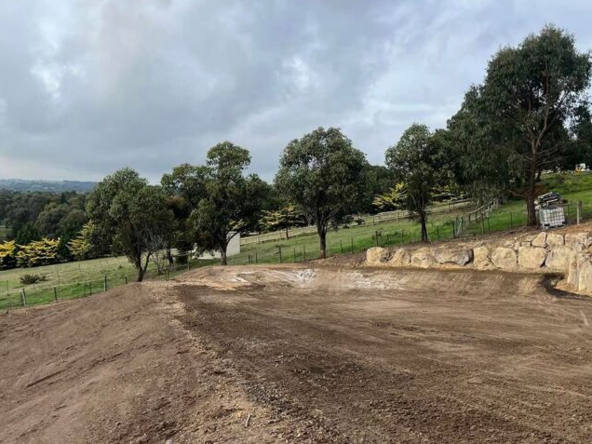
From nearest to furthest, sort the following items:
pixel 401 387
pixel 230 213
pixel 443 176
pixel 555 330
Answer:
1. pixel 401 387
2. pixel 555 330
3. pixel 443 176
4. pixel 230 213

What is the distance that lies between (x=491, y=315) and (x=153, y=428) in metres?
10.7

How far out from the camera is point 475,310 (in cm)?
1542

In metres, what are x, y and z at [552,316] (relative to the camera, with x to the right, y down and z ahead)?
(7.41, 2.71, 13.69)

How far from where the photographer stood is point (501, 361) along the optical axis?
9.14 meters

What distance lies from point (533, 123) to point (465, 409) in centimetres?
2281

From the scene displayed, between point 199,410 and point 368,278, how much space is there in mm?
17740

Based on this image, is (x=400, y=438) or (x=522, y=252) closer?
(x=400, y=438)

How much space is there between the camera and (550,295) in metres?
16.8

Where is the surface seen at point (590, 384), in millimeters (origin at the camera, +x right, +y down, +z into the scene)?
(4666, 2579, 7479)

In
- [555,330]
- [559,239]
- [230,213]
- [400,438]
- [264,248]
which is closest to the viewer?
[400,438]

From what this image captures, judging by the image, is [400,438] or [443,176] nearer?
[400,438]

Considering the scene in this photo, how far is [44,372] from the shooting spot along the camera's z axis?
13.7m

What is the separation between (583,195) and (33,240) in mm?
78794

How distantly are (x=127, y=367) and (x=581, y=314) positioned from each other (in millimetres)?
11975

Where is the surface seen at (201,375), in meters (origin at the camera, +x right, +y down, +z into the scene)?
(-1.61, 2.66, 8.81)

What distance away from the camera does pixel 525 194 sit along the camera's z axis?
2772 centimetres

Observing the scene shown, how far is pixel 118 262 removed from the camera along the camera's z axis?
206ft

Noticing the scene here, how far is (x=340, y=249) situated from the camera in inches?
1445

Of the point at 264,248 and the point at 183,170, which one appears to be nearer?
the point at 183,170

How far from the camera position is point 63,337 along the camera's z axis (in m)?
18.0

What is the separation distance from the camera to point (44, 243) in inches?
2967

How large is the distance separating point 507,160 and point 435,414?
2332cm
